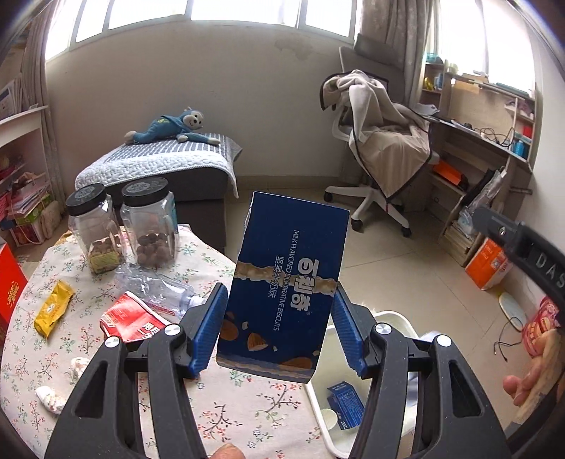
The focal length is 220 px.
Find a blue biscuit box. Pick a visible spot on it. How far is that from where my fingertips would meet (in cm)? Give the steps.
Where the fingertips would meet: pixel (277, 290), depth ≈ 13.1 cm
Blue biscuit box: pixel (286, 282), depth ≈ 10.6 cm
Ahead = object depth − fingertip depth = 10.6 − 13.1 = -2.5 cm
Right of the fingertips ≈ 0.4 cm
Down from the fingertips ≈ -1.0 cm
Total distance = √(ahead² + right² + down²) = √((-2.5)² + 0.4² + (-1.0)²) = 2.7 cm
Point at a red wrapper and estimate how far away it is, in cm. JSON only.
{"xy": [132, 320], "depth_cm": 24.6}
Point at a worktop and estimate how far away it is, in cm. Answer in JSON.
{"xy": [230, 406], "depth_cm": 20.5}
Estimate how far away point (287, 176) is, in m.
1.360
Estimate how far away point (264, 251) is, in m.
0.110
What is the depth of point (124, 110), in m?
0.811
